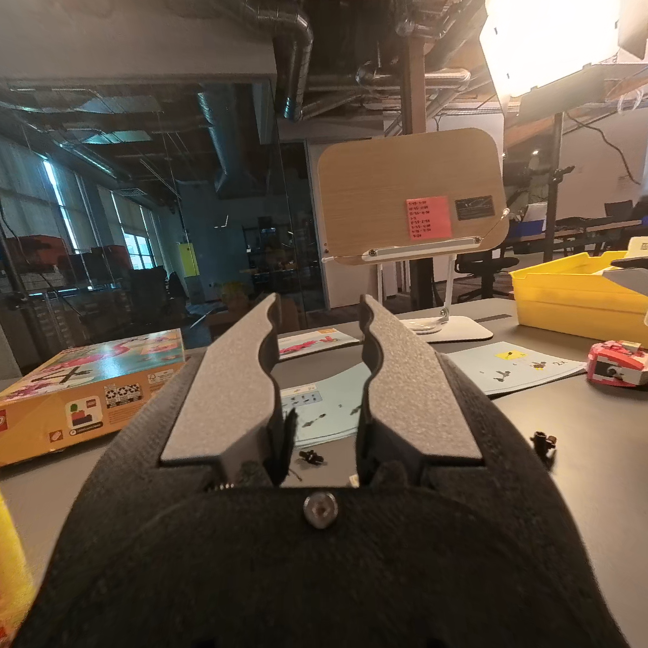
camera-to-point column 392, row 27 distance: 2.55 m
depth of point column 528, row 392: 0.30 m
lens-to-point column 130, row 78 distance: 2.19 m
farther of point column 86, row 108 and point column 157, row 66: Point column 86, row 108
